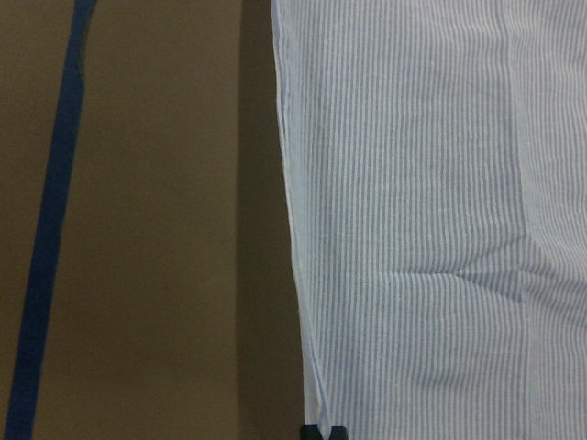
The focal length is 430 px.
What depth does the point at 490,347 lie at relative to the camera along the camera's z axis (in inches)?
7.66

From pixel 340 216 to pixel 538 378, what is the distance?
0.12 m

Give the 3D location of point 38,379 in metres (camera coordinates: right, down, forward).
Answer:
(-0.101, 0.062, 0.167)

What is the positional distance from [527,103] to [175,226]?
0.616 ft

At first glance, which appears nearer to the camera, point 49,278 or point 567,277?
point 49,278

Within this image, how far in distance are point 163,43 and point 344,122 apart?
0.09 meters

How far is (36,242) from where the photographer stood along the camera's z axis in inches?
6.91

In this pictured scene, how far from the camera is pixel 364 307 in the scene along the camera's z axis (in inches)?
7.48

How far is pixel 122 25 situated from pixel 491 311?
0.709 feet

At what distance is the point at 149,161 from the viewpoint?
188mm

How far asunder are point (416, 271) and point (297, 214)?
0.06m

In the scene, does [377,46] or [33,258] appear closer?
[33,258]

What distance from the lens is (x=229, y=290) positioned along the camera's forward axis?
18.4 cm

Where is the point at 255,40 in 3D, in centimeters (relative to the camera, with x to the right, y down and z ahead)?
(-1.9, -8.8, 20.6)

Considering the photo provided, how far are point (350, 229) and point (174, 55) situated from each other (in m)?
0.12

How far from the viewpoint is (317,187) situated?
0.20m

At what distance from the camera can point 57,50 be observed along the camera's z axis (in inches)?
7.48

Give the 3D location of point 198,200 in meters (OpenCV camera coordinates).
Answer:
(-0.042, -0.010, 0.189)

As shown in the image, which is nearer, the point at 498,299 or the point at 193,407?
the point at 193,407

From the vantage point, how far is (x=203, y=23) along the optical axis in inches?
7.98

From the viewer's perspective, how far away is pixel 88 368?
171 millimetres
